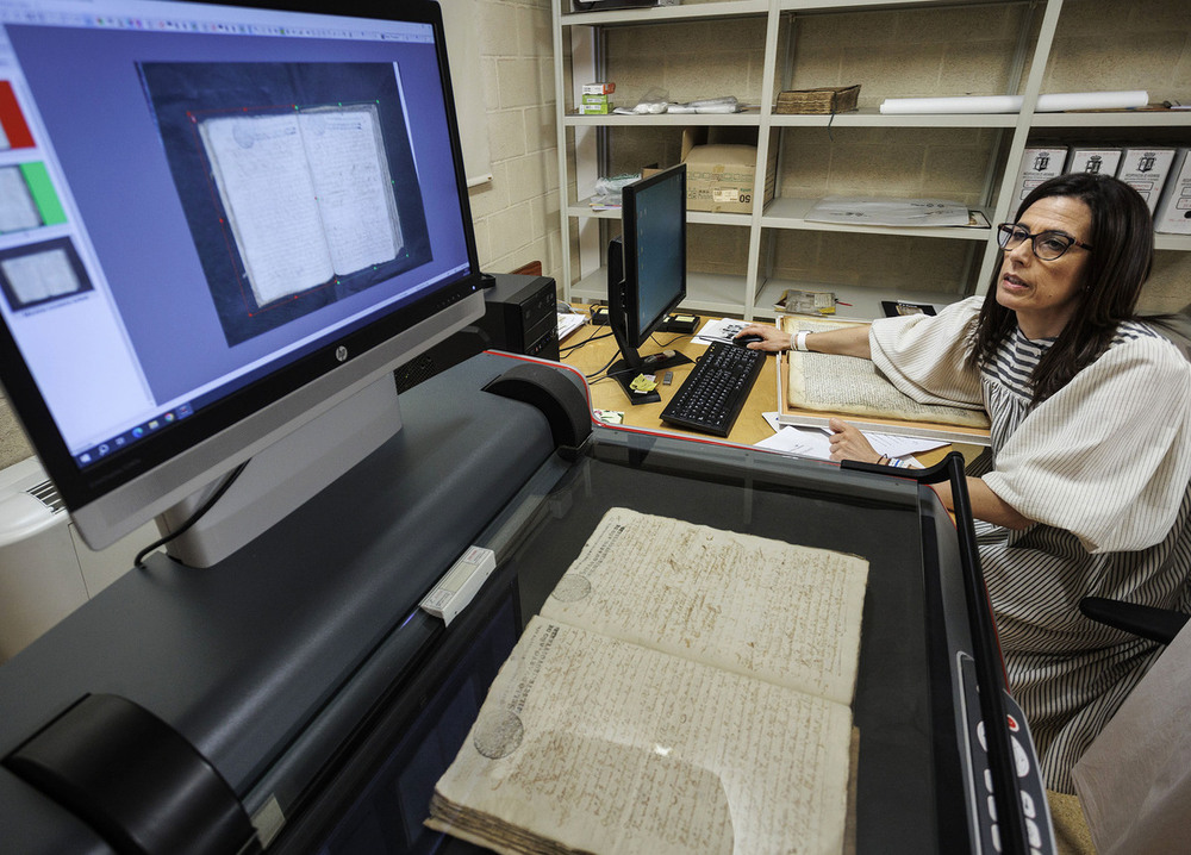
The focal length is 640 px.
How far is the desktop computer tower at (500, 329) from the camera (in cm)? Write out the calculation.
Edge pixels: (395, 372), (558, 338)
Physical size: about 36.1 cm
Size in the image = sqrt((558 - 395)^2 + (372 - 338)^2) = 167 px
Depth = focal length * physical size / size in the image = 640 * 36.1 / 167 = 138.3 cm
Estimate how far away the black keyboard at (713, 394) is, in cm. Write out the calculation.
Edge pixels: (739, 341), (692, 430)
Physical size: about 23.1 cm
Size in the image = sqrt((739 - 692)^2 + (430 - 341)^2) = 101 px
Depth = focal length * physical size / size in the image = 640 * 23.1 / 101 = 146.4 cm
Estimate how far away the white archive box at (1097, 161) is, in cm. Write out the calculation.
Edge pixels: (1068, 159), (1119, 162)
Physical size: about 15.5 cm
Size in the image = sqrt((1119 - 1068)^2 + (162 - 159)^2) = 51 px
Depth = focal length * physical size / size in the image = 640 * 15.5 / 51 = 194.5 cm
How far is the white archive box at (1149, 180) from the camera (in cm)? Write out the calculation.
Edge pixels: (1174, 148), (1151, 213)
Physical size: about 20.9 cm
Size in the image = sqrt((1174 - 1151)^2 + (213 - 148)^2) = 69 px
Depth = focal length * physical size / size in the image = 640 * 20.9 / 69 = 193.9 cm
